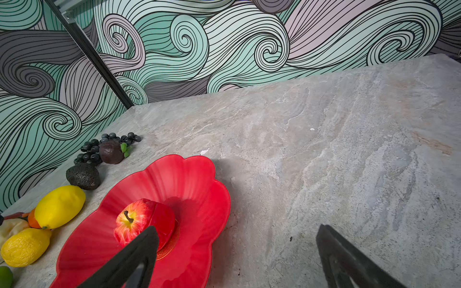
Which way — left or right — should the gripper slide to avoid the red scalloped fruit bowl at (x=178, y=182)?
Right
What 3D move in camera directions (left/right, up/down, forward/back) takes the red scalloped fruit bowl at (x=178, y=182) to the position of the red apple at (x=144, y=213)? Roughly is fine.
Left: 1 cm, down: 2 cm, back: 9 cm
